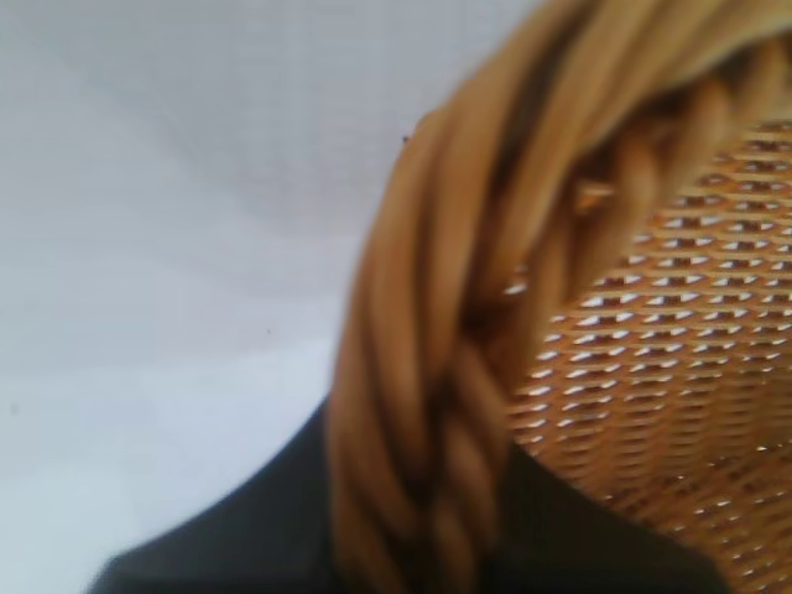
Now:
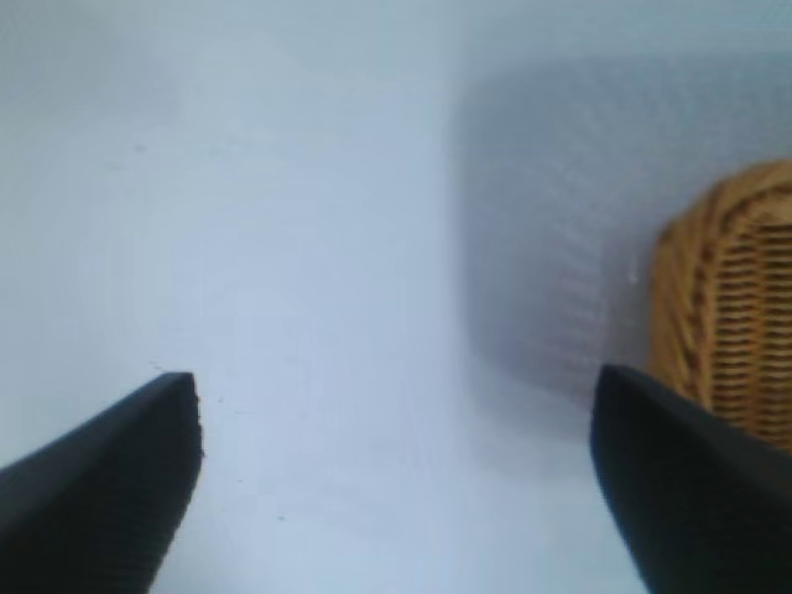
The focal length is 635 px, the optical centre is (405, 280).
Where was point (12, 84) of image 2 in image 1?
out of view
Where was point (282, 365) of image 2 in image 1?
out of view
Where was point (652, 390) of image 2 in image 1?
on the gripper
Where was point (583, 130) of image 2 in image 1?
out of view
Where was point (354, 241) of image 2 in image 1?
out of view
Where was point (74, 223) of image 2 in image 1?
out of view
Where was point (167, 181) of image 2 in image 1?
out of view
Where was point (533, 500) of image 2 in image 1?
[223, 468]
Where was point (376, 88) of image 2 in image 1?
out of view
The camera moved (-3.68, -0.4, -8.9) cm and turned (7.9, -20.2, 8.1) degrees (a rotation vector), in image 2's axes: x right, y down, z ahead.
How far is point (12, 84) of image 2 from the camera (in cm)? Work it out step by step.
In image 1: out of view, so can't triangulate
Depth by eye ≈ 27.6 cm
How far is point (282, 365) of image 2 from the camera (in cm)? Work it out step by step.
In image 1: out of view, so can't triangulate
Depth by eye ≈ 30.8 cm
